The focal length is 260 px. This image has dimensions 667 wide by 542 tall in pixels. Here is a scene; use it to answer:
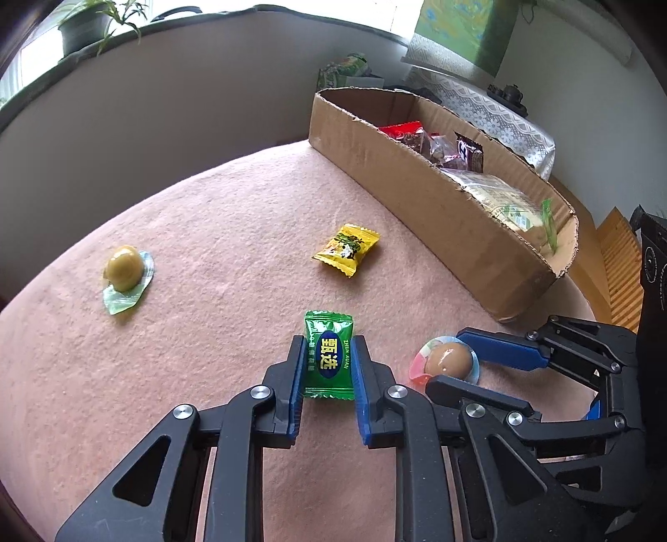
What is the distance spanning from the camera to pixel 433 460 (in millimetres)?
48

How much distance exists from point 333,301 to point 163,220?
5.48 inches

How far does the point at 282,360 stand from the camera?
12.2 centimetres

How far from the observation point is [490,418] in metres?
0.060

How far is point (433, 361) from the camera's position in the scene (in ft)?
0.404

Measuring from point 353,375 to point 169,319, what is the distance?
0.103m

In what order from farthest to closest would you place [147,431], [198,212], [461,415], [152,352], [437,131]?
[437,131] → [198,212] → [152,352] → [147,431] → [461,415]

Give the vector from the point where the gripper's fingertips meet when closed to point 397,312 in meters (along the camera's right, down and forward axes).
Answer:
(0.041, -0.014, 0.017)

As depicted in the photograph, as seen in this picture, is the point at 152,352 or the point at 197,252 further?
the point at 197,252

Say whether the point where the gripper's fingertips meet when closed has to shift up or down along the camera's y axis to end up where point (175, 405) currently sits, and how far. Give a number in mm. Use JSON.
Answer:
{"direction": "down", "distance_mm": 27}

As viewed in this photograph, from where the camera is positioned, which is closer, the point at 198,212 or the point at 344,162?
the point at 198,212

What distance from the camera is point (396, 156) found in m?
0.154

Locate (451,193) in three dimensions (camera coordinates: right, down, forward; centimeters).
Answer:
(7.2, -5.0, 13.4)

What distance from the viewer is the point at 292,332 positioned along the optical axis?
13.1 centimetres

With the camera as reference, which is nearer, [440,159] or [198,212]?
[198,212]

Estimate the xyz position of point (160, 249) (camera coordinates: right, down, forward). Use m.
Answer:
(-0.114, -0.018, 0.145)

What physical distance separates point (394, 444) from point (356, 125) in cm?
19.3

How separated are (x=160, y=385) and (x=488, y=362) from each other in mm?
189

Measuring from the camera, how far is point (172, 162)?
508 millimetres

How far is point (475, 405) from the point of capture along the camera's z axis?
0.066 m

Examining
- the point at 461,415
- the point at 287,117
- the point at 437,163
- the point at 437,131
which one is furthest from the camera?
the point at 287,117

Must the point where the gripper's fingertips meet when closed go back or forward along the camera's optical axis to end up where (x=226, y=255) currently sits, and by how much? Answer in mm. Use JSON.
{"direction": "forward", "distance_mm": 21}

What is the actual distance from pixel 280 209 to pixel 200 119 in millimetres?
526

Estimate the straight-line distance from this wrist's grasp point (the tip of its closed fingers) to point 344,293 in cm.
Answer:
3.3

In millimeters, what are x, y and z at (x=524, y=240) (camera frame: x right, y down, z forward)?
(105, -20, 108)

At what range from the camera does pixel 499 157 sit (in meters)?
0.221

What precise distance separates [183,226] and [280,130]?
2.227ft
